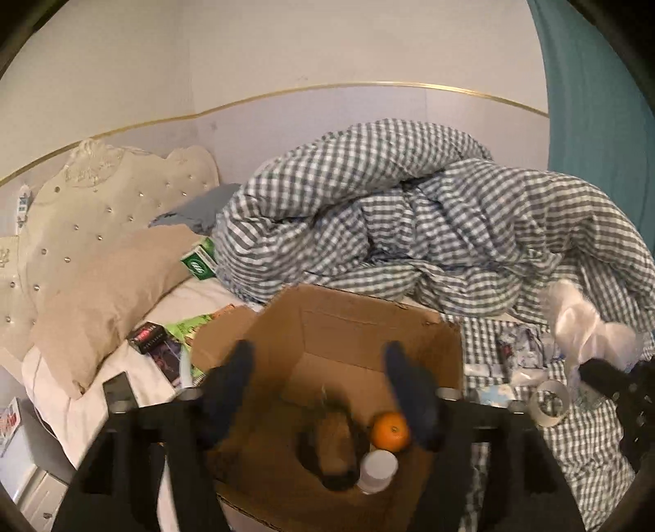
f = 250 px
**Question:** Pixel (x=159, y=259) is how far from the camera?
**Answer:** Around 0.628 m.

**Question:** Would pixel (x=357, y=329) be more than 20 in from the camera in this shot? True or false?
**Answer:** false

